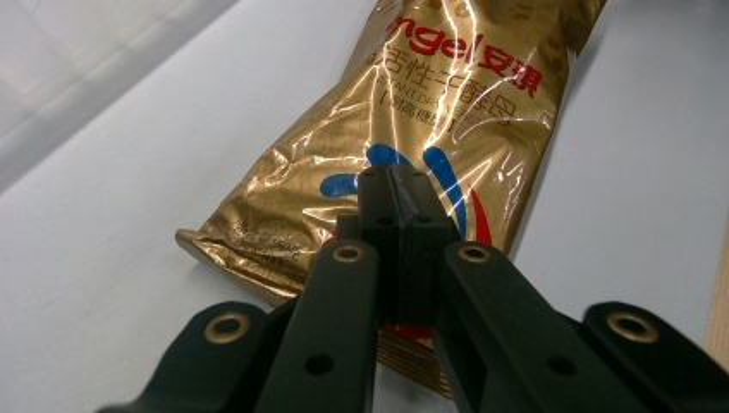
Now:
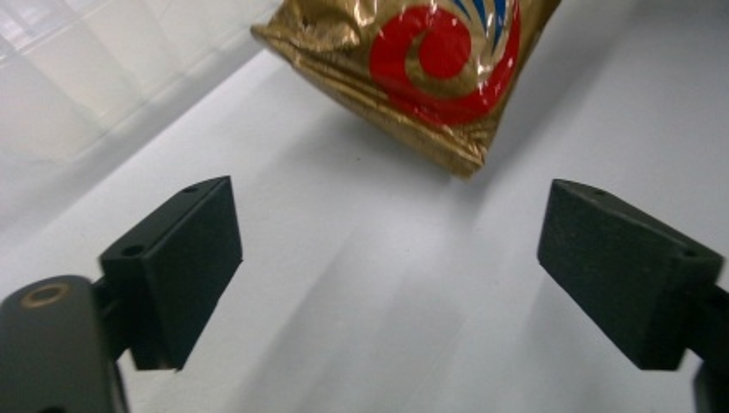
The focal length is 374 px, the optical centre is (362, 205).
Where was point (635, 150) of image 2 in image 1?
[589, 164]
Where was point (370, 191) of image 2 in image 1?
hidden
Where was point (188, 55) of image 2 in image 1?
[86, 55]
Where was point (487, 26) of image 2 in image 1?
moved
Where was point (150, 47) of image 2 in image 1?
[27, 46]
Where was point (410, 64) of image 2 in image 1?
moved
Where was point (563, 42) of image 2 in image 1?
hidden
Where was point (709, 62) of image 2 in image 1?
[658, 65]
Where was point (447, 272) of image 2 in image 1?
hidden
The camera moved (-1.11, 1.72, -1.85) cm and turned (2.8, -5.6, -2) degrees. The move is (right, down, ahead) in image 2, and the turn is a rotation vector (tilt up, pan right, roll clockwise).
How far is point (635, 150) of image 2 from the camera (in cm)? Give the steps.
Same point in image 1: (589, 164)
Lens distortion: small
With the camera's turn undone = (589, 164) rotated by (-2.8, 5.6, 2) degrees = (642, 189)
Parallax in y = 189 − 150 = 39 px
Pixels from centre = 189 − 205 = -16 px
Depth = (focal length × move down − pixels from centre × move ahead) / parallax = (374 × 1.72 − (-16) × (-1.85)) / 39 = (643.28 − 29.6) / 39 = 613.68 / 39 = 15.7 cm
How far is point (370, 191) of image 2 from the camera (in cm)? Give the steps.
Same point in image 1: hidden, so can't triangulate
Depth ≈ 15.4 cm
